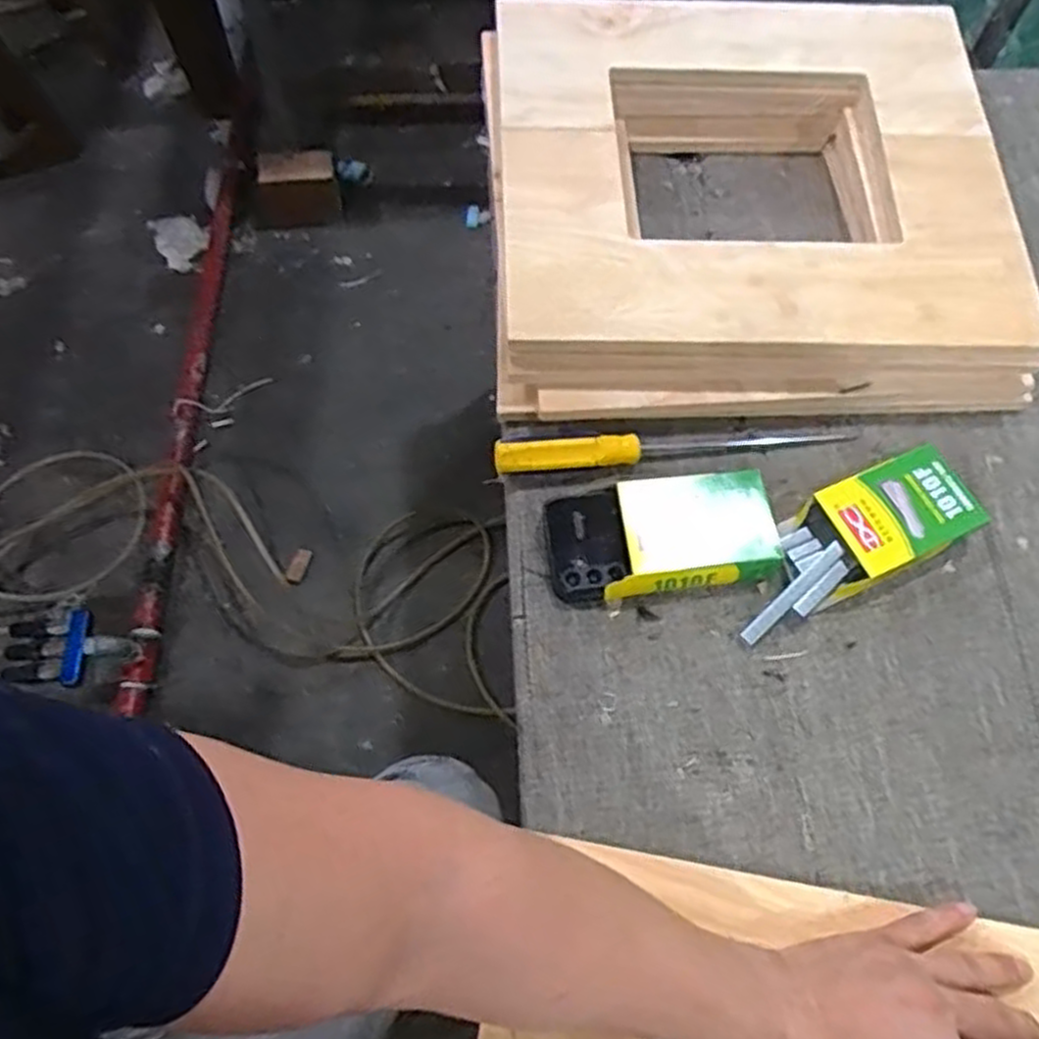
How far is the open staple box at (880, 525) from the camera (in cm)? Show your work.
Opposite edges: (826, 601), (989, 520)
True size parallel to the image plane ≈ 13.8 cm
Apparent size = √((989 - 826)² + (601 - 520)²) = 182 px
Focal length ≈ 780 px
Distance from the camera = focal length · true size / apparent size = 780 · 13.8 / 182 = 59.1 cm
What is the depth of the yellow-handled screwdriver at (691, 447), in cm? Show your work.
Opposite edges: (492, 456), (855, 438)
True size parallel to the image plane ≈ 28.9 cm
Apparent size = √((855 - 492)² + (456 - 438)²) = 363 px
Distance from the camera = focal length · true size / apparent size = 780 · 28.9 / 363 = 62.1 cm
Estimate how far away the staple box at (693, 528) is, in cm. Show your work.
Opposite edges: (604, 588), (783, 558)
True size parallel to the image plane ≈ 13.6 cm
Apparent size = √((783 - 604)² + (588 - 558)²) = 181 px
Distance from the camera = focal length · true size / apparent size = 780 · 13.6 / 181 = 58.6 cm
